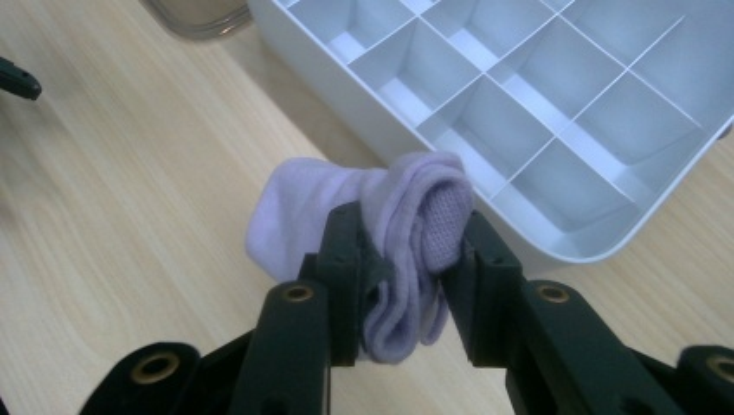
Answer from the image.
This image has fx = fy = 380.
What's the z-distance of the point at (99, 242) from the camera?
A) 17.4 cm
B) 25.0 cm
B
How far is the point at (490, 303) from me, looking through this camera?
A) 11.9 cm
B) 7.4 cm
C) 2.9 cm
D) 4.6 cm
B
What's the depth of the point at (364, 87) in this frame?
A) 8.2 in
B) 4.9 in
A
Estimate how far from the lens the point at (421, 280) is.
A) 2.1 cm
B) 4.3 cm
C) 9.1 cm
C
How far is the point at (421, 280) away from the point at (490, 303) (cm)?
2.0 cm
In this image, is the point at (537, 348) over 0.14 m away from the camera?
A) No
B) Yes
A
